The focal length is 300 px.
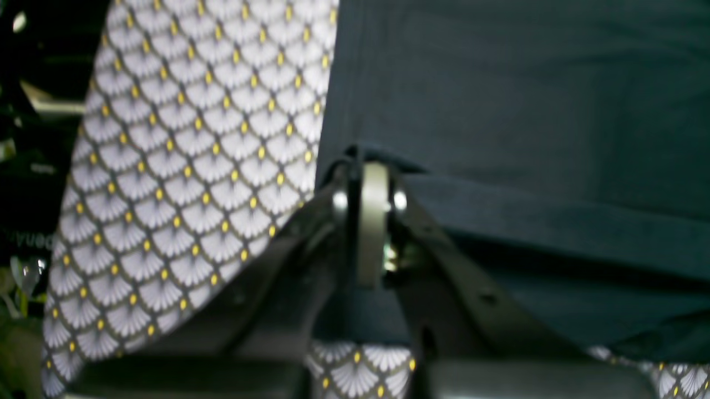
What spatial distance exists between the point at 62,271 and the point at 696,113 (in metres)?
0.535

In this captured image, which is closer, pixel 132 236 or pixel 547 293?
pixel 547 293

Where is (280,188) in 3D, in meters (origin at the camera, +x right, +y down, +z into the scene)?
(-0.064, -0.011, 0.239)

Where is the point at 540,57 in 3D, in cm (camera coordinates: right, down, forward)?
(15.0, -12.1, 25.0)

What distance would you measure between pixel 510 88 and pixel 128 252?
0.336 metres

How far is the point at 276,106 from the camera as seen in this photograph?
9.83 inches

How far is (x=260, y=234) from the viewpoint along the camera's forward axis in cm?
23.5

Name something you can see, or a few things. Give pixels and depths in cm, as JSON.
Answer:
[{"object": "T-shirt", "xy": [527, 101], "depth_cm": 24.5}]

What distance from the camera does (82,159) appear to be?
255 millimetres

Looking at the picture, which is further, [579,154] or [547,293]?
[579,154]

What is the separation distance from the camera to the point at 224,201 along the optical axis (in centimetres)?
24.1

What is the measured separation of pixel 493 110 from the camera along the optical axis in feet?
0.799

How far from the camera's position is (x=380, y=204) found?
0.097 m

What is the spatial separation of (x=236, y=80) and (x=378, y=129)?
0.130 m

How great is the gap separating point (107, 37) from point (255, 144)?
18.2 centimetres

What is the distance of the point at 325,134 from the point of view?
0.798 feet

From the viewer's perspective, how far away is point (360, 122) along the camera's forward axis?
9.59 inches

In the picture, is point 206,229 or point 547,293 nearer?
point 547,293
